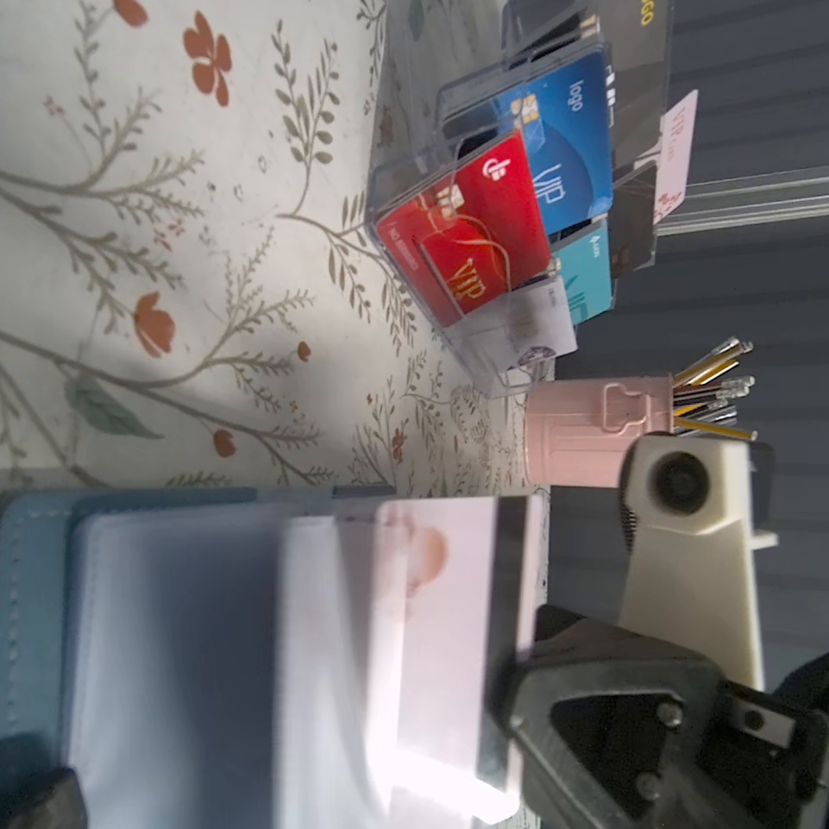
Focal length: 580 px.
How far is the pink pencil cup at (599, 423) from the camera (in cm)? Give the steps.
True span ~ 8.6 cm
Endpoints: (599, 379), (599, 486)
Span in pixels = 486 - 379 = 107 px
Depth = focal length * true span / span in pixels = 580 * 8.6 / 107 = 46.6 cm
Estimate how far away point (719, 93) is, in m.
0.529
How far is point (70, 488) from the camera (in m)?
0.101
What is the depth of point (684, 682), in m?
0.182
